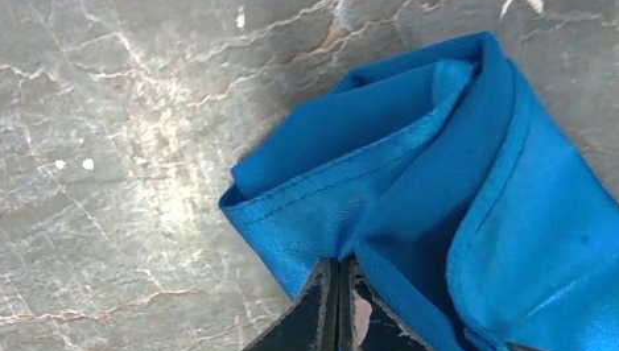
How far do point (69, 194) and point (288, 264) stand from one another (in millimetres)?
65

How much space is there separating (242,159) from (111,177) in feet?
0.12

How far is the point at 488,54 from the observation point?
12.3 cm

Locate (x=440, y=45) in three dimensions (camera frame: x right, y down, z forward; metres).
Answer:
(0.033, -0.032, 0.142)

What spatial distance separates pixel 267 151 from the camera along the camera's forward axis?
0.15 m

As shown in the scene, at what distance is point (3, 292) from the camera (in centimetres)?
16.5

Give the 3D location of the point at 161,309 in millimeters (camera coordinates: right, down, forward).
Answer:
(-43, 39, 167)

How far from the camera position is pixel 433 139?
12.2 centimetres

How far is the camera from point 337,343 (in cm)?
9.2

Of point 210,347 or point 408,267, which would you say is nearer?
point 408,267

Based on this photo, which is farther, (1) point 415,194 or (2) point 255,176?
(2) point 255,176

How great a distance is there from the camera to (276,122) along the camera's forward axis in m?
0.15

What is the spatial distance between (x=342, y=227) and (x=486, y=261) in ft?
0.11

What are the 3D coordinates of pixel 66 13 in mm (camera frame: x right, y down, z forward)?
(-60, -40, 146)

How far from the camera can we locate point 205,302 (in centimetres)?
16.7

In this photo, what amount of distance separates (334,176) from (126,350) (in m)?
0.09

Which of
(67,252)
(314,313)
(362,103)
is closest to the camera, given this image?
(314,313)

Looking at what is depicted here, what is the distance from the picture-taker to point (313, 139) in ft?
0.44

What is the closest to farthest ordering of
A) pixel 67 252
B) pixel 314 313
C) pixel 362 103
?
pixel 314 313, pixel 362 103, pixel 67 252

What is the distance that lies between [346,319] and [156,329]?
88mm

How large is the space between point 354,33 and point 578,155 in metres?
0.07

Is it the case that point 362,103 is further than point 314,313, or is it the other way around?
point 362,103

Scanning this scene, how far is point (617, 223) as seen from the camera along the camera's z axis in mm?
147
